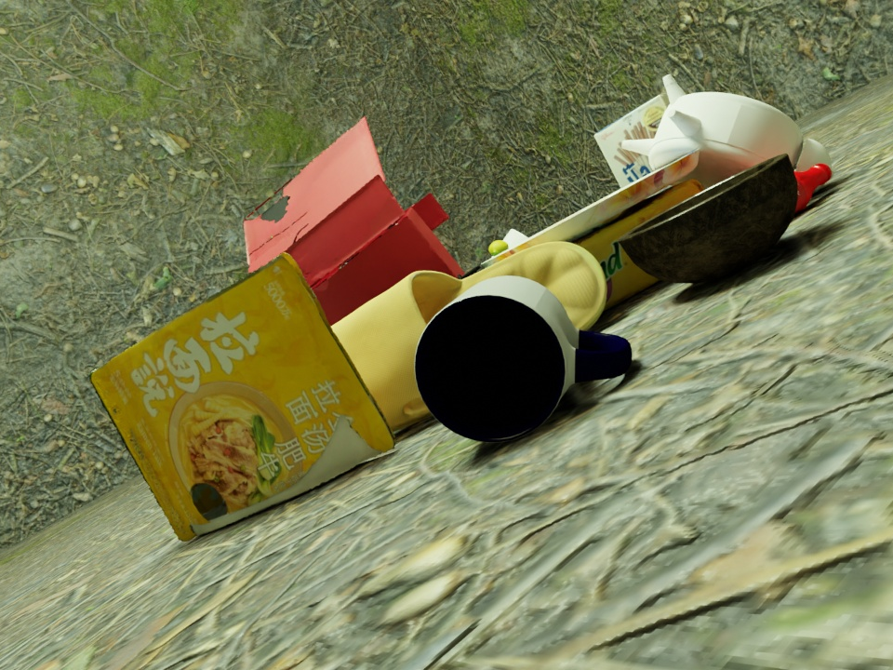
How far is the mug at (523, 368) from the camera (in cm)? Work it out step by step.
Endpoints: (459, 435), (620, 336)
True size ≈ 10.6 cm
Size in pixels = √((620 - 459)² + (435 - 336)²) = 189 px
Focal length ≈ 850 px
Distance from the camera = focal length · true size / size in pixels = 850 · 10.6 / 189 = 47.7 cm
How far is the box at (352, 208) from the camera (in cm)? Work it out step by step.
Endpoints: (249, 271), (379, 159)
True size ≈ 19.8 cm
Size in pixels = √((379 - 249)² + (271 - 159)²) = 172 px
Distance from the camera = focal length · true size / size in pixels = 850 · 19.8 / 172 = 97.8 cm
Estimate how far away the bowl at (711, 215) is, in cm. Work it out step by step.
Endpoints: (636, 266), (796, 179)
True size ≈ 12.5 cm
Size in pixels = √((796 - 636)² + (266 - 179)²) = 182 px
Distance from the camera = focal length · true size / size in pixels = 850 · 12.5 / 182 = 58.4 cm
